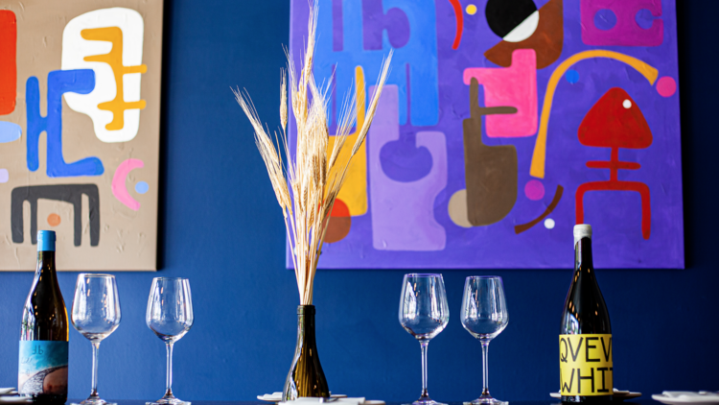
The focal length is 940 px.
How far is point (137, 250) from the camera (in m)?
2.207
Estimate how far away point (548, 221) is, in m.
2.152
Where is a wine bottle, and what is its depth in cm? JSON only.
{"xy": [586, 331], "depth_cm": 163.5}
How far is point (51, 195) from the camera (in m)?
2.239
